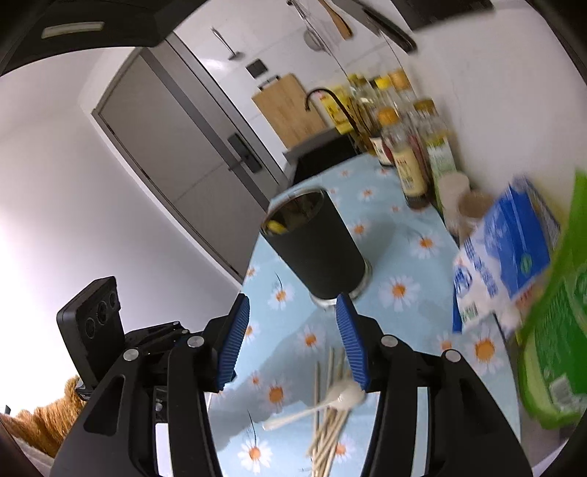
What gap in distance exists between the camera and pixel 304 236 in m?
0.273

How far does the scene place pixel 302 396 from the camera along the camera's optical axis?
10.24 inches

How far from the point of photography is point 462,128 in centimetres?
22.2

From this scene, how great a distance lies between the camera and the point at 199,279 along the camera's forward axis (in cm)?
170.5

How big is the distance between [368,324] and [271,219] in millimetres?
271

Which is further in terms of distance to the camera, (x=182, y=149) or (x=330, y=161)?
(x=182, y=149)

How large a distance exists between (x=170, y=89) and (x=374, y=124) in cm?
123.1

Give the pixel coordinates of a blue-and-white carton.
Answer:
(502, 257)

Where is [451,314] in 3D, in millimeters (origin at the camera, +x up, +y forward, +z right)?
(-91, 224, 205)

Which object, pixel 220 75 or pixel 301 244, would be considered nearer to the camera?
pixel 301 244

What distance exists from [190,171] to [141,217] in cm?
51.5

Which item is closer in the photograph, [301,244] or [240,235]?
[301,244]

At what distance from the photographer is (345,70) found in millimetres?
829

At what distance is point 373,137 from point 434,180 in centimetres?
27.1

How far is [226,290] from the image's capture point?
1916 mm

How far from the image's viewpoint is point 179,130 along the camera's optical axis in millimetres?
1164

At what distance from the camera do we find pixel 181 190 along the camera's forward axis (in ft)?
4.760

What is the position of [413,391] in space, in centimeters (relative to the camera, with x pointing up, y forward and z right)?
(-4.4, 4.8, 3.6)
